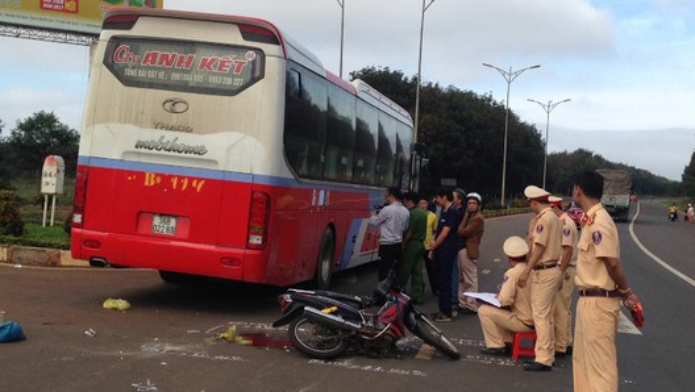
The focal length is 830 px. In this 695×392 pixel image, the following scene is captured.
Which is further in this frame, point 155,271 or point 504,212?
point 504,212

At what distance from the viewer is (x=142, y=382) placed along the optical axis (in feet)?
21.6

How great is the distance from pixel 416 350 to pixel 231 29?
427 centimetres

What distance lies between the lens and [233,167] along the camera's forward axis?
9.52m

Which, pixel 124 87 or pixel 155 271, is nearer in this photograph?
pixel 124 87

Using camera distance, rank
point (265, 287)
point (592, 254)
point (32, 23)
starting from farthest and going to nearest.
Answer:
point (32, 23), point (265, 287), point (592, 254)

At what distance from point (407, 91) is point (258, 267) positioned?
177 ft

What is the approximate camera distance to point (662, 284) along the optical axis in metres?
16.7

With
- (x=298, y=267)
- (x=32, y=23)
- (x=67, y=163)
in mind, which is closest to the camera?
(x=298, y=267)

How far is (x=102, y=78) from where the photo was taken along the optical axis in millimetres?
9838

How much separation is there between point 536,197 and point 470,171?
60617mm

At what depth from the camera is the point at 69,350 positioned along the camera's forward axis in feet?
24.9

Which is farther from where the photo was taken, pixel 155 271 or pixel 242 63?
pixel 155 271

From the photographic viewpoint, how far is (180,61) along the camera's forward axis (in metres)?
9.73

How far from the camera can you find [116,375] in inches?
266

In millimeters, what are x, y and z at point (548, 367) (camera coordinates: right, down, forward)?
(1913, 1638, 7856)

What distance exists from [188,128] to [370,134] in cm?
521

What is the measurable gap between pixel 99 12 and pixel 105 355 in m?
49.0

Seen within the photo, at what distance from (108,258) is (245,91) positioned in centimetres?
257

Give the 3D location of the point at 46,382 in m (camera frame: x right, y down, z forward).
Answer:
(-2.37, 1.47, 6.46)

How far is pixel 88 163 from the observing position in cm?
980

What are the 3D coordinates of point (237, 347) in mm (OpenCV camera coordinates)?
(-1086, 1502, 8119)

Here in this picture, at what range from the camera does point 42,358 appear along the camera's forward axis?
7.25 meters
